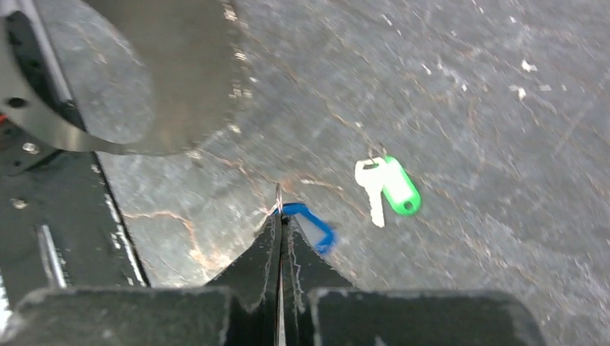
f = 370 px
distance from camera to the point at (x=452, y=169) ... 28.6 centimeters.
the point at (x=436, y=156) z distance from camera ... 29.0 centimeters.
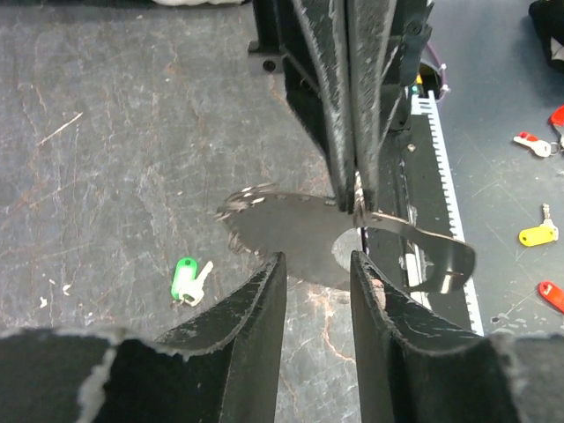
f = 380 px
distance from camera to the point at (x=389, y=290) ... 10.3 centimeters.
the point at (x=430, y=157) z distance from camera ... 51.2 centimeters.
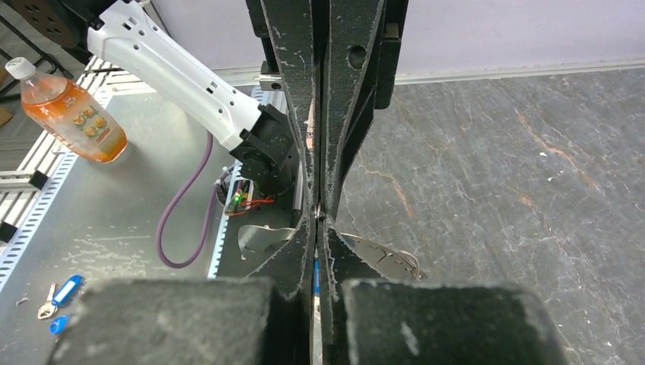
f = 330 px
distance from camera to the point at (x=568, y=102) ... 56.5 centimeters.
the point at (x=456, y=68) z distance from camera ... 70.0 centimeters.
